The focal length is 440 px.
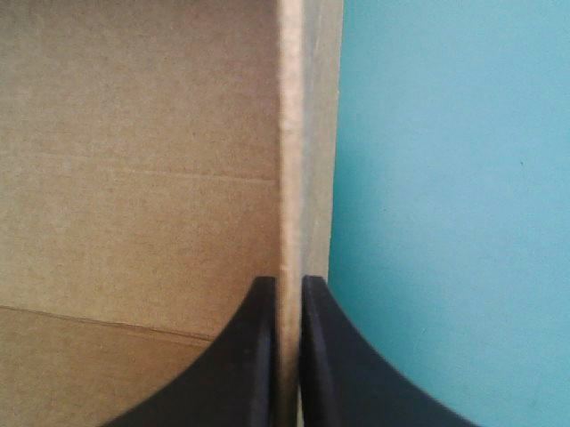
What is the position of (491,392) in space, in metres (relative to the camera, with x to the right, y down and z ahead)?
(0.125, 0.121, 0.268)

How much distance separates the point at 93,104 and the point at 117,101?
0.40 inches

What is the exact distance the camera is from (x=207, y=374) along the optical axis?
0.241ft

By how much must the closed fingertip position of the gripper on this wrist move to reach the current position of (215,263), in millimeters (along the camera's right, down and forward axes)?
(-32, 0, 74)

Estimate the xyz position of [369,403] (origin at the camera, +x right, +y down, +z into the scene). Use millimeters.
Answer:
(13, 31, 65)

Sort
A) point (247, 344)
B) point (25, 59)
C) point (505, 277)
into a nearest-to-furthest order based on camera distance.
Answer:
point (247, 344), point (25, 59), point (505, 277)

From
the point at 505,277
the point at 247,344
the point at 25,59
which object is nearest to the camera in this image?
the point at 247,344

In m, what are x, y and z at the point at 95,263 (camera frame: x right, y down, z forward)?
(-0.085, 0.032, 0.199)

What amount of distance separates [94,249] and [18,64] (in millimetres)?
85

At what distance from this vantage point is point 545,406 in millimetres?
261

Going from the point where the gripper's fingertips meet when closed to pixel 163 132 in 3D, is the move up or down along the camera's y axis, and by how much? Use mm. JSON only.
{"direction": "up", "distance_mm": 58}

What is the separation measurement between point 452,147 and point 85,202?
0.228 meters

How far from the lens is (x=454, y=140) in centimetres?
29.8

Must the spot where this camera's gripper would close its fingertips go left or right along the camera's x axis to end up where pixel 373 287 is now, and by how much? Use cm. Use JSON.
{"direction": "right", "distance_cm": 5.8}

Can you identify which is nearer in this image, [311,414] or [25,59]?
[311,414]

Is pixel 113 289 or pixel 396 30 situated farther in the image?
pixel 396 30

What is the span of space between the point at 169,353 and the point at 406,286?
161 mm

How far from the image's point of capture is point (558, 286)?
0.271 m

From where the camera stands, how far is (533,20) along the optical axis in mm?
300

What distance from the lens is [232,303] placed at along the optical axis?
7.83 inches

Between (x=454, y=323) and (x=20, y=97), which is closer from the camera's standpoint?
(x=20, y=97)

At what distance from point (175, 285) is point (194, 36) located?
0.108m

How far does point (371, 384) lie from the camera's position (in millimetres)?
71

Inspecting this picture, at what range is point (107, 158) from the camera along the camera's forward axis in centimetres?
19.0

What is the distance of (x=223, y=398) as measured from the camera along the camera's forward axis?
0.066 meters

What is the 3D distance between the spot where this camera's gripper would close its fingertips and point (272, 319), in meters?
0.028
